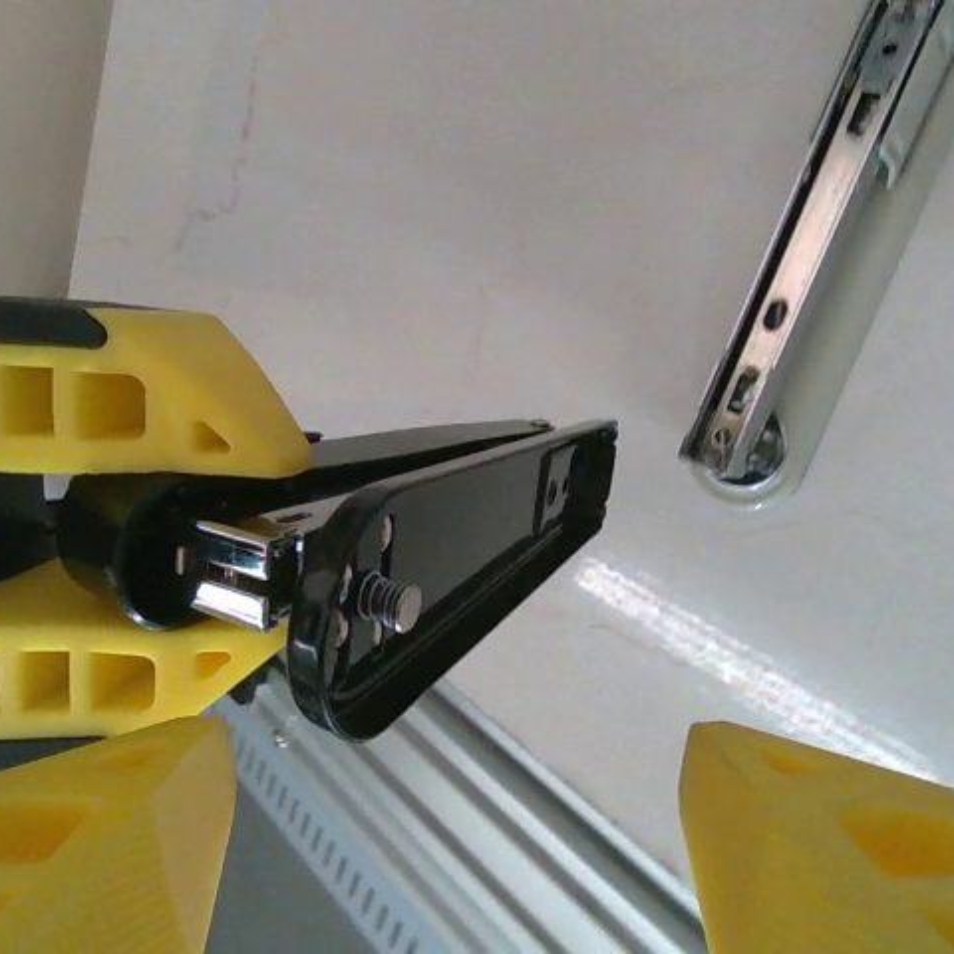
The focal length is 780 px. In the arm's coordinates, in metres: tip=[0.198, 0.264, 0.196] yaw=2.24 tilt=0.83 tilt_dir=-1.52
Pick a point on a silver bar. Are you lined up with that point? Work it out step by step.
Silver bar: pixel (809, 281)
Going straight down, the gripper lands at: (867, 580)
Offset right in the picture ≈ -0.008 m
Offset up in the picture ≈ 0.084 m
Picture right, in the arm's axes = (cos(yaw), sin(yaw)) = (cos(2.24), sin(2.24)) = (-0.620, 0.784)
Picture up, in the arm's axes = (-sin(yaw), cos(yaw)) = (-0.784, -0.620)
Move = offset right · picture right + offset up · picture up = -0.008 · (-0.620, 0.784) + 0.084 · (-0.784, -0.620) = (-0.061, -0.058) m
Target = tip + move = (0.198, 0.264) + (-0.061, -0.058) = (0.137, 0.206) m
Distance to move = √((-0.061)² + (-0.058)²) = 0.084 m
Lined up (within 0.02 m)? 0.084 ≥ 0.02, so no
